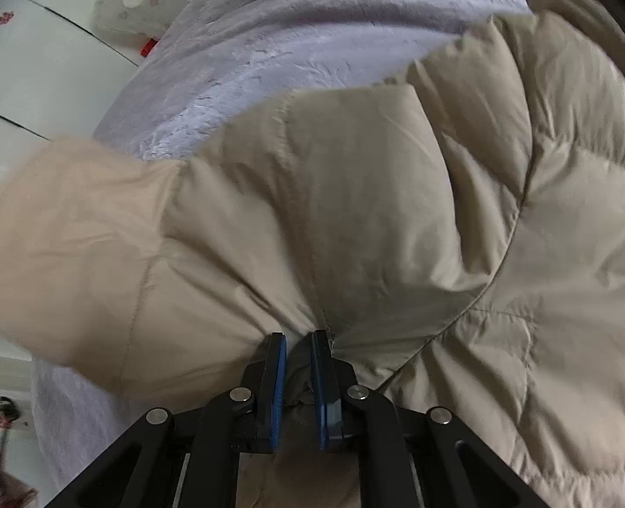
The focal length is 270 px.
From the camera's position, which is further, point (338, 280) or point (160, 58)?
point (160, 58)

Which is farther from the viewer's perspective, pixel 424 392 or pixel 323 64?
pixel 323 64

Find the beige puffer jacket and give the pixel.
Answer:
(391,202)

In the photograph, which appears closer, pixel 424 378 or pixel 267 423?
pixel 267 423

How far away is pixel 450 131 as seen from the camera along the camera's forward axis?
128mm

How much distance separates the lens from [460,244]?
11.4cm

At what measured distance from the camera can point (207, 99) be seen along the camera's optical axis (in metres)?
0.187

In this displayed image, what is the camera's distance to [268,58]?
17.4 cm

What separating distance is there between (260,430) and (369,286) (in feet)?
0.232

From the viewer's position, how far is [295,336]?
0.115m

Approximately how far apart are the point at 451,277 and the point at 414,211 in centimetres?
3.2

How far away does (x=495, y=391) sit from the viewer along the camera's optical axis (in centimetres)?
9.0

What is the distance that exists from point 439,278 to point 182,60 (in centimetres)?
38.1

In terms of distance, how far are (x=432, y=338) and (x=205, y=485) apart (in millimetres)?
104

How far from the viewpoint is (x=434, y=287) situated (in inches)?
4.07

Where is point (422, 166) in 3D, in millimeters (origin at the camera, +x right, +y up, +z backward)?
(47, 38, -105)

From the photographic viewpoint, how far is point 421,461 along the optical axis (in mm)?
59

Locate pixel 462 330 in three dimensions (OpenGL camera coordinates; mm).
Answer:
(68, -34, -106)
